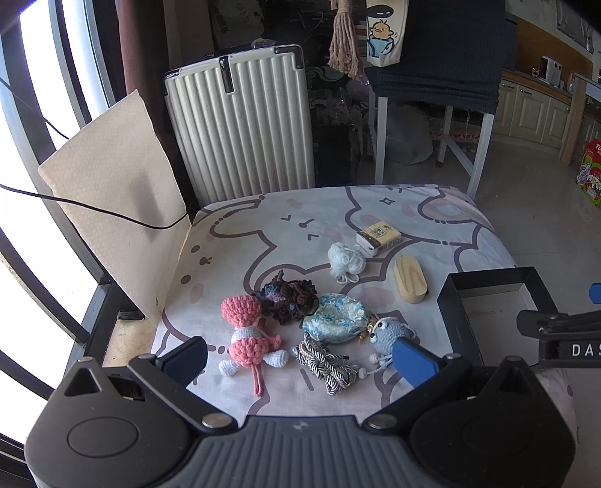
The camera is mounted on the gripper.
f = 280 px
Q: How far does the spot at pixel (x=467, y=110) lie from the point of view of this shot, in centimeters? Answer in JSON.
A: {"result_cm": 103}
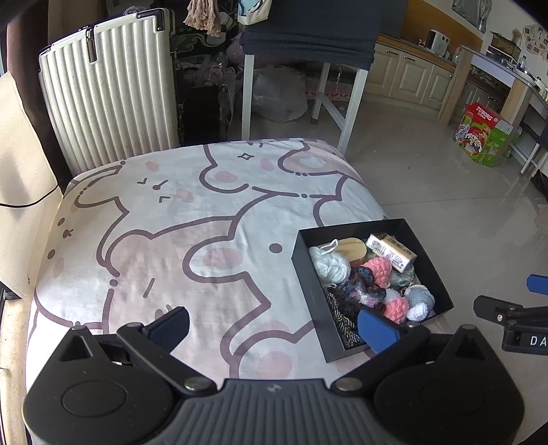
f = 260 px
Q: How far does the spot at pixel (x=446, y=245) lie from the point of view of this shot, in centimeters? Answer in JSON.
A: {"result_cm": 71}
